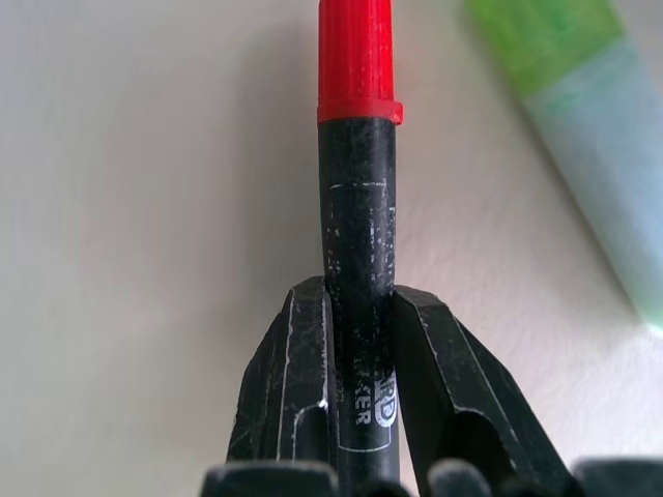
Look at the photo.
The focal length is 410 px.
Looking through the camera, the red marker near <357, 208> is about 8.7 cm away.
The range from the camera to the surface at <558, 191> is 10.9 cm.
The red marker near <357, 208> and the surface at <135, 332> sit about 6.9 cm from each other.
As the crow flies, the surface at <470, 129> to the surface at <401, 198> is 2.5 cm.
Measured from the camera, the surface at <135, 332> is 10.8 cm away.
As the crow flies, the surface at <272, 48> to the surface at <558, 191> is 8.4 cm.
